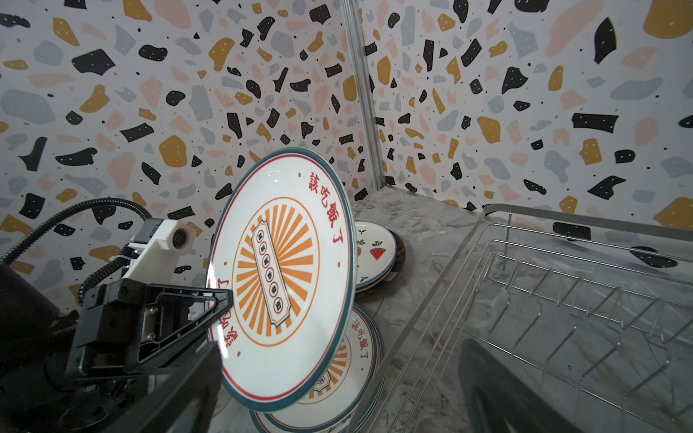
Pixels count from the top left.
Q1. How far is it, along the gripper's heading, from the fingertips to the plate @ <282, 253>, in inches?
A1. Around 3.9 inches to go.

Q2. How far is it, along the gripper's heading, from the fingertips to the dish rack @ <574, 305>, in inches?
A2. Around 7.8 inches to go.

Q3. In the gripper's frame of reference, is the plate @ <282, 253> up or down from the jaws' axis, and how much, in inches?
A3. For the arm to point straight at the plate @ <282, 253>, its up/down shift in the gripper's frame is 1.0 inches down.

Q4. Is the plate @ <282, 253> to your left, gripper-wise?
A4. yes

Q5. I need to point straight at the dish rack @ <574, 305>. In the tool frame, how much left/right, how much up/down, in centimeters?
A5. The gripper should go 34.7 centimeters to the right and 18.5 centimeters down.

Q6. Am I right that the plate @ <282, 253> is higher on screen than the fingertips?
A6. Yes.

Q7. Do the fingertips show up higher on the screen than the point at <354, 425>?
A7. Yes.

